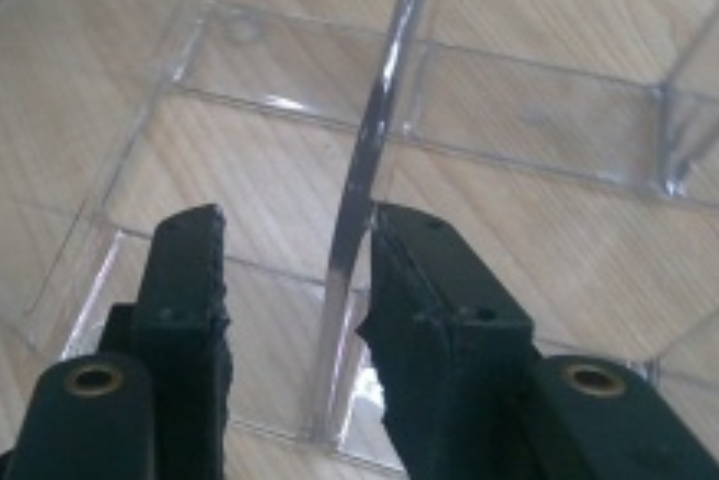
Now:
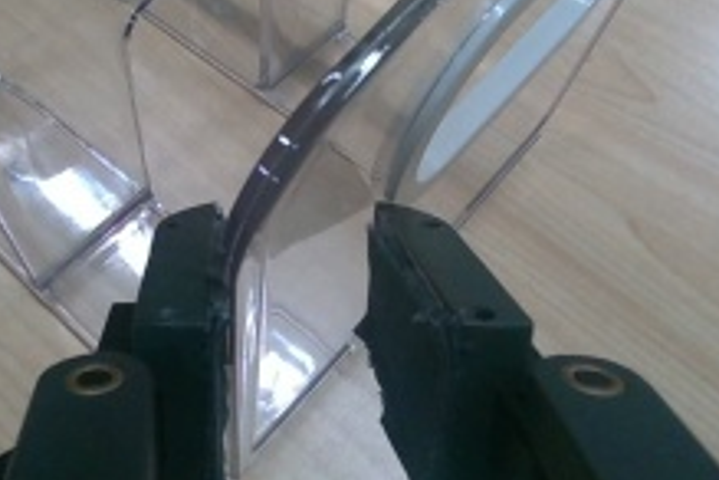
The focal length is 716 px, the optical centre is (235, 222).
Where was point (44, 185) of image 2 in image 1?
hidden
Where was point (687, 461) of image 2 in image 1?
on the gripper
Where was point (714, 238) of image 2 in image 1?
out of view
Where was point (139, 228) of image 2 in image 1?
hidden
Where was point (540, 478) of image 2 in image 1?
on the gripper
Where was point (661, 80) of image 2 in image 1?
out of view
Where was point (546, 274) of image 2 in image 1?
out of view
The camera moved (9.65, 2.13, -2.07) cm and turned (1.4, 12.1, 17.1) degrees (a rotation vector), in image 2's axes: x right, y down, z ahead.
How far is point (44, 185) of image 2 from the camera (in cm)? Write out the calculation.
Same point in image 1: hidden, so can't triangulate
Depth ~ 23.4 cm
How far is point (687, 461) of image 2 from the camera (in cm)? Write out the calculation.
Same point in image 1: it moves with the camera, so can't triangulate
Depth ~ 5.8 cm
